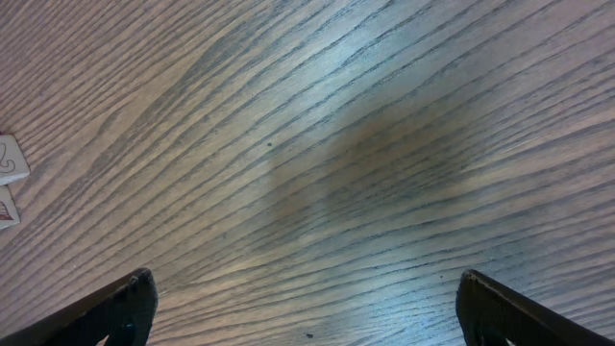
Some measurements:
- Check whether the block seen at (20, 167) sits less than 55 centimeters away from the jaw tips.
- yes
